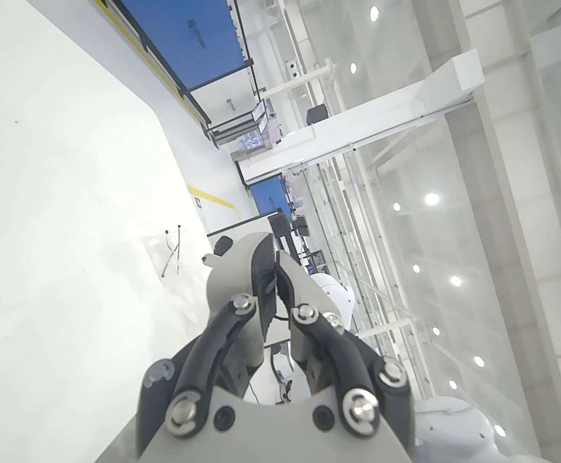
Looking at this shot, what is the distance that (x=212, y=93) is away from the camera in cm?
251.8

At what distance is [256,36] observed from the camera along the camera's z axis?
4316 mm

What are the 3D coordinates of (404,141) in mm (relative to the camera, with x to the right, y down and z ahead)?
(1880, -1352, 3685)

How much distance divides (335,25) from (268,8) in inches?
47.49

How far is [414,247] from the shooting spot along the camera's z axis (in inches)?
154.72

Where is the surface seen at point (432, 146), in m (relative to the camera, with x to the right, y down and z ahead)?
(2.085, -1.148, 3.353)

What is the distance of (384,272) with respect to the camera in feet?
14.48

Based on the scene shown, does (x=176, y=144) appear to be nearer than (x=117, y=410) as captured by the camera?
No

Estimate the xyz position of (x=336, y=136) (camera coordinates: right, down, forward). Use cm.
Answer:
(74.0, -125.1, 320.5)

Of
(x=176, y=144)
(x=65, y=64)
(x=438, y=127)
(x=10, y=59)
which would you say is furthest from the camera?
(x=438, y=127)

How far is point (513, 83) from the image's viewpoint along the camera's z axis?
8.175 ft

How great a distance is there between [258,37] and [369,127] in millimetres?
2867

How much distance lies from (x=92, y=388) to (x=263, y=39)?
214.71 inches

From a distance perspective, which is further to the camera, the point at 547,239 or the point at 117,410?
the point at 547,239

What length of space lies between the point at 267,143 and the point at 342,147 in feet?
3.42

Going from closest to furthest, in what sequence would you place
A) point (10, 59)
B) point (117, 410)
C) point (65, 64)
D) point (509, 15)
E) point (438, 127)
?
point (117, 410)
point (10, 59)
point (65, 64)
point (509, 15)
point (438, 127)

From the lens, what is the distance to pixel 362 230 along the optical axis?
4557 millimetres

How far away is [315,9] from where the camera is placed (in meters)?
4.41

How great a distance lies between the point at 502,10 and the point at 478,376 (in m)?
4.50

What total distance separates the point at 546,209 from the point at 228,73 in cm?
351.8

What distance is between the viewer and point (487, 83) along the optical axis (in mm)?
2563

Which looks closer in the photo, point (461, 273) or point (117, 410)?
point (117, 410)

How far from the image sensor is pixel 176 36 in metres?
1.98
